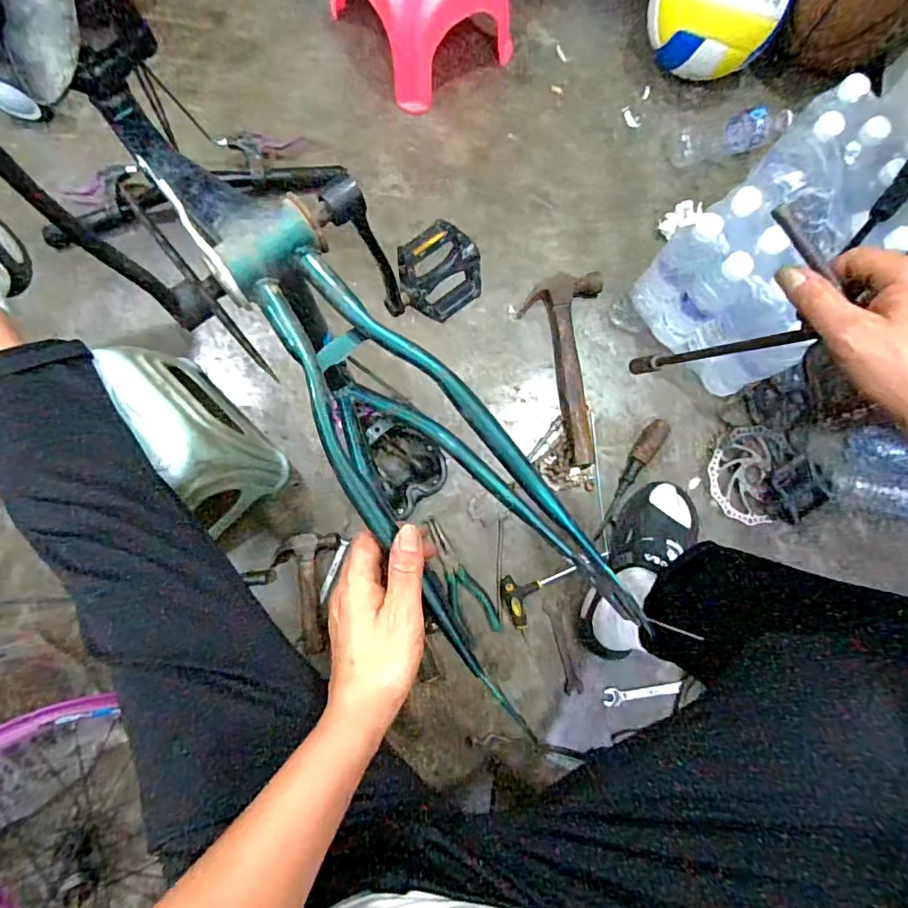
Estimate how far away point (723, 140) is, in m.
0.882
